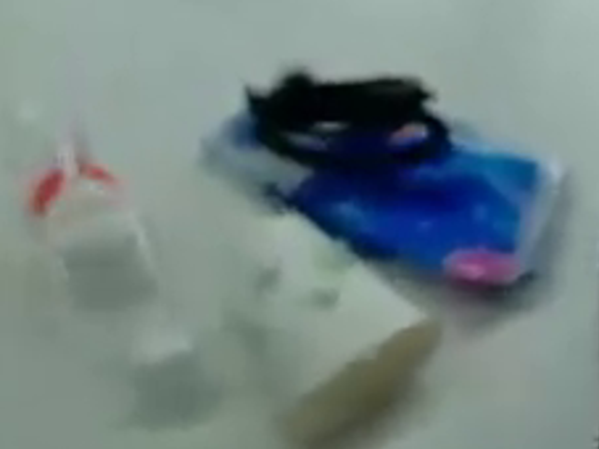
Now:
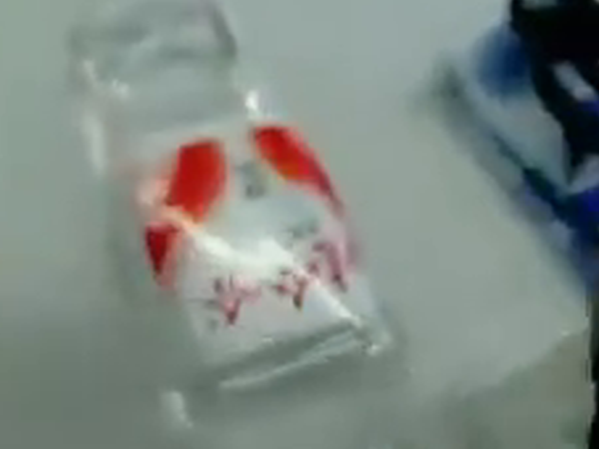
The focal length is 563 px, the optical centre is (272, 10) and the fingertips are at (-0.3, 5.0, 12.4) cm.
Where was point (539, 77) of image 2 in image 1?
[269, 135]
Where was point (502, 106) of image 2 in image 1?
[245, 155]
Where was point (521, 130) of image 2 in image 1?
[258, 165]
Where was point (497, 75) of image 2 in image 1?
[245, 140]
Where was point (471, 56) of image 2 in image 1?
[221, 134]
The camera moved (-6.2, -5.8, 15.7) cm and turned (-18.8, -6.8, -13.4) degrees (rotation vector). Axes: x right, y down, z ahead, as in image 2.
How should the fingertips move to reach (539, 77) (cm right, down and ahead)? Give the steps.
Match in image 1: (269, 135)
Lens distortion: too large to triangulate
Depth ~ 18.0 cm
Right of the camera ~ 9.3 cm
Down from the camera ~ 2.4 cm
From the fingertips = (right, down, depth) - fingertips = (9.3, 2.4, 18.0) - (-0.3, 5.0, 12.4) = (9.6, -2.6, 5.6) cm
Between the fingers? no
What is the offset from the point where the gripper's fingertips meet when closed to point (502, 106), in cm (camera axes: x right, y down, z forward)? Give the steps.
Match in image 1: (245, 155)
Lens distortion: too large to triangulate
Depth ~ 18.3 cm
Right of the camera ~ 8.0 cm
Down from the camera ~ 3.4 cm
From the fingertips = (right, down, depth) - fingertips = (8.0, 3.4, 18.3) - (-0.3, 5.0, 12.4) = (8.3, -1.6, 5.9) cm
Between the fingers? no
